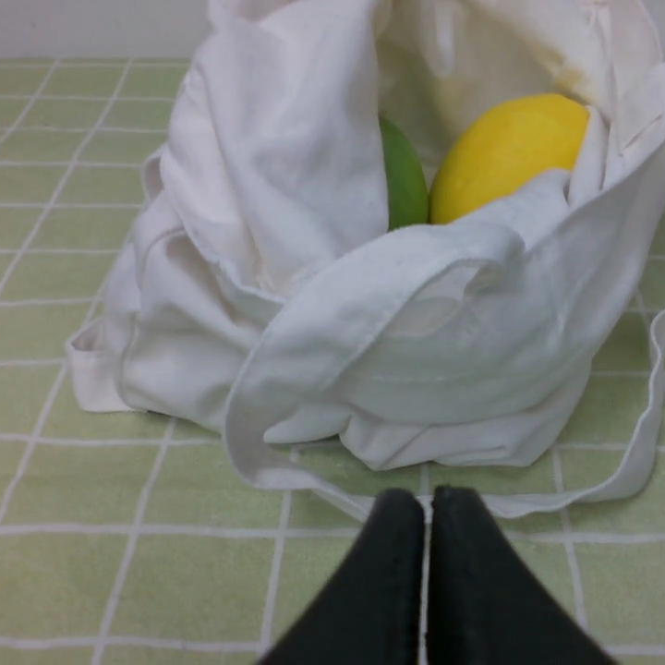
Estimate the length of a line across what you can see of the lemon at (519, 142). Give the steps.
Physical span ≈ 6.6 cm
Edges: (434, 181), (587, 113)
Span in the image = √((587 - 434)² + (181 - 113)²) = 167 px
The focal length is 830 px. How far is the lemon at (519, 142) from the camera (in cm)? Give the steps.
Distance = focal length · physical span / span in the image = 830 · 6.6 / 167 = 32.8 cm
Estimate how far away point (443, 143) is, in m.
0.37
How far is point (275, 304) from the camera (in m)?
0.21
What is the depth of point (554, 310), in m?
0.24
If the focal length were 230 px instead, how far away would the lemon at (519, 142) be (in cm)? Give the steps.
Distance = focal length · physical span / span in the image = 230 · 6.6 / 167 = 9.1 cm
